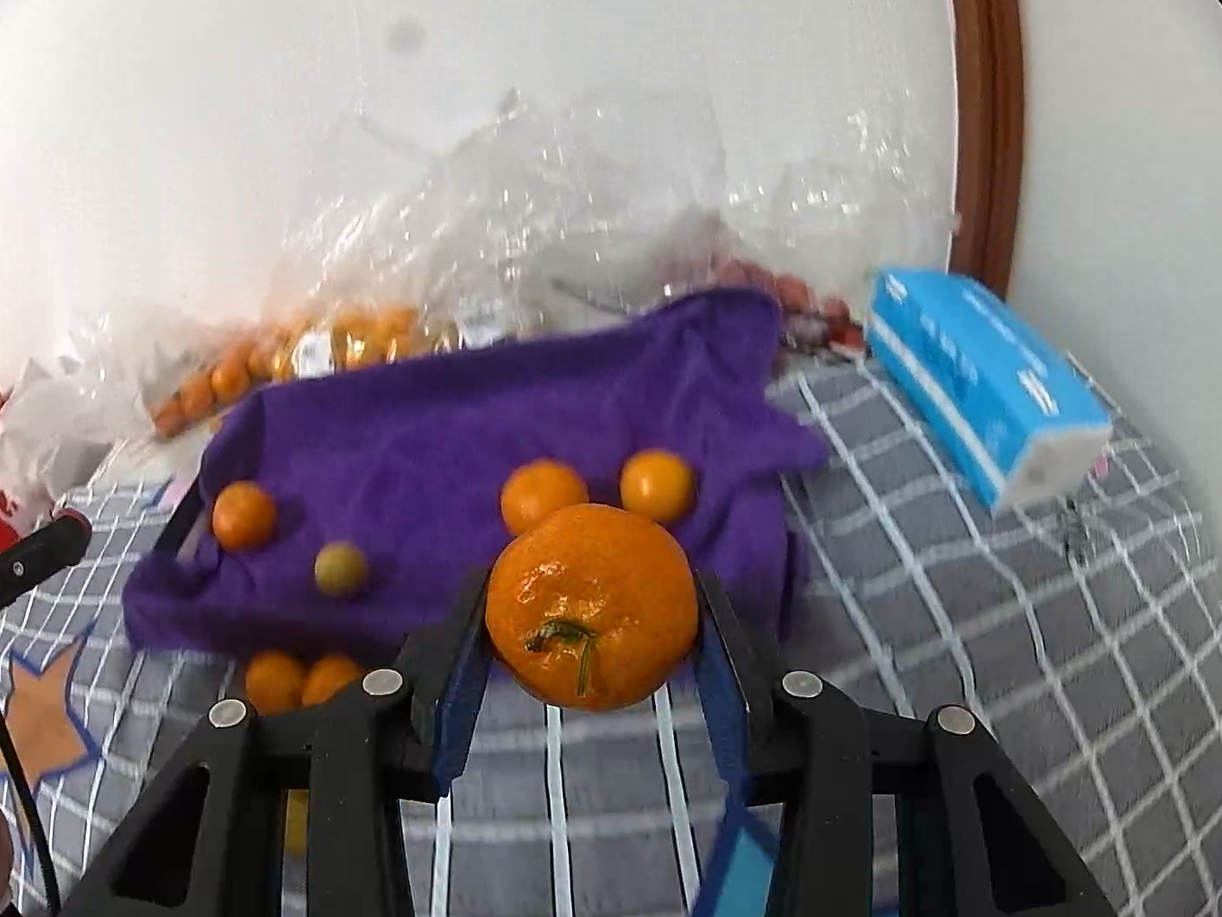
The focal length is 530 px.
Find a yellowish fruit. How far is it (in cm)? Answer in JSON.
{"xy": [340, 566], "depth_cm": 22.2}
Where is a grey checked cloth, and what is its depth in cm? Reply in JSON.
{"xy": [594, 878], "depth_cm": 13.1}
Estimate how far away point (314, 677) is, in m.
0.176
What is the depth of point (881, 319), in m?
0.287
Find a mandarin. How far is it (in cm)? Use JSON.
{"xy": [589, 597], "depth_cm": 9.0}
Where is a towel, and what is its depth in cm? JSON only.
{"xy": [393, 461], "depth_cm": 30.9}
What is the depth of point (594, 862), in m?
0.136
